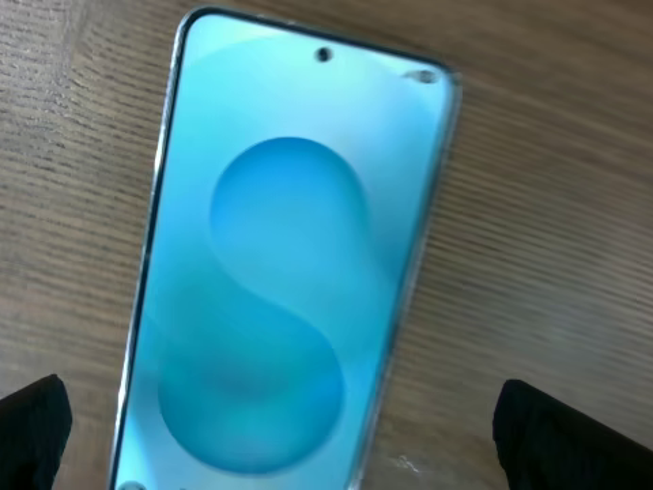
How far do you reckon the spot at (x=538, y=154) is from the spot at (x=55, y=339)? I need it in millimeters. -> 148 mm
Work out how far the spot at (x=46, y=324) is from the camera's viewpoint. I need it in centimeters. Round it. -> 12 cm
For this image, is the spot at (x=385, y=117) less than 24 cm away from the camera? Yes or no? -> yes
